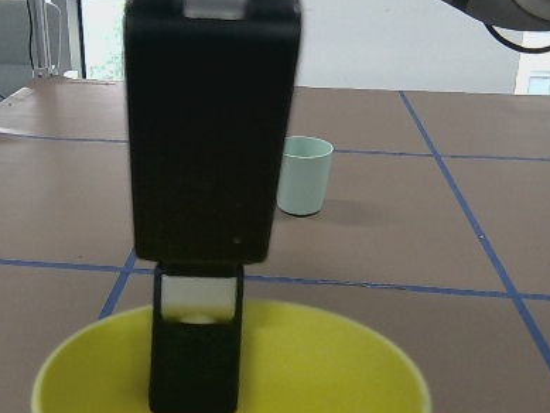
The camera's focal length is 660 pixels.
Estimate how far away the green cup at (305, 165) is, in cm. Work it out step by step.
Physical size ≈ 10.5 cm
Endpoints: (297, 215), (311, 137)
Apparent size = sqrt((311 - 297)^2 + (215 - 137)^2) = 79 px
Depth = focal length * physical size / apparent size = 660 * 10.5 / 79 = 87.7 cm
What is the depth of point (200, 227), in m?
0.122
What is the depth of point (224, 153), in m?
0.110
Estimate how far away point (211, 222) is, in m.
0.121
